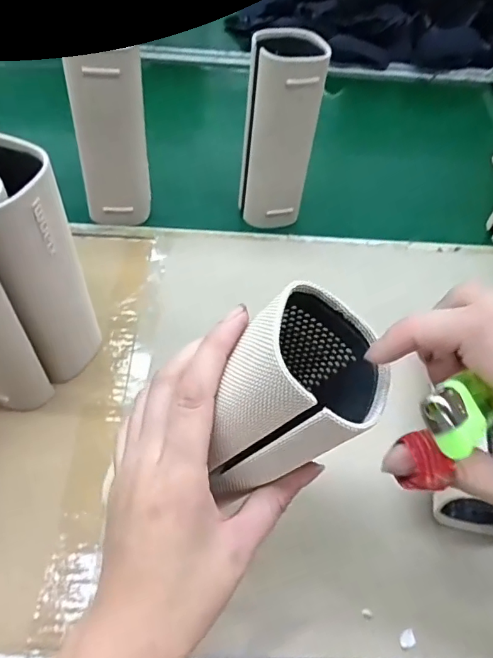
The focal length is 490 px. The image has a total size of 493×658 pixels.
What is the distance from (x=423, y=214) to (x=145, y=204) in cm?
37.8

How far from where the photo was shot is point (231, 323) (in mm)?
217

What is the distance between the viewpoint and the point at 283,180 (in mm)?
515

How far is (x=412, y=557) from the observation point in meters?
0.346

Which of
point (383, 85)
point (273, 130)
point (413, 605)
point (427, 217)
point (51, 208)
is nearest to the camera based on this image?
point (51, 208)

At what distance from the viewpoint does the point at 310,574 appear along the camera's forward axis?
0.362 meters

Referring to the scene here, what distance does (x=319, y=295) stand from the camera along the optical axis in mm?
221

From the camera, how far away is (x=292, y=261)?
509mm

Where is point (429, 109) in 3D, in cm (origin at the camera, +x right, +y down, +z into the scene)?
(30.7, -36.8, 81.4)

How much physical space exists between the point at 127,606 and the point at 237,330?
12.3cm

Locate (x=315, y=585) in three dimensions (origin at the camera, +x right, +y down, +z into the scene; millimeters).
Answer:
(51, 190, 359)

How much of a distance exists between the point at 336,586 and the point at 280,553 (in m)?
0.046

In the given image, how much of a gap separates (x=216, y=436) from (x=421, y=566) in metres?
0.225

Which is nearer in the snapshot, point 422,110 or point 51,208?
point 51,208

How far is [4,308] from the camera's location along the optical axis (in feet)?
0.986

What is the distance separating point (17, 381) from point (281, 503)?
9.28 inches

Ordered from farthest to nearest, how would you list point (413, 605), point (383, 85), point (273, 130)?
1. point (383, 85)
2. point (273, 130)
3. point (413, 605)

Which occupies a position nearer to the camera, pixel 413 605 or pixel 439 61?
pixel 413 605

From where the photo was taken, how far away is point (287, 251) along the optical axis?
1.688 ft

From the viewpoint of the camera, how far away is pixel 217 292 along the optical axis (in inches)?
18.93

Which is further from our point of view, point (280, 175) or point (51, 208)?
point (280, 175)

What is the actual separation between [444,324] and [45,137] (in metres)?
0.682

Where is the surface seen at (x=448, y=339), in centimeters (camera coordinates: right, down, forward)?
(7.4, 0.4, 17.8)
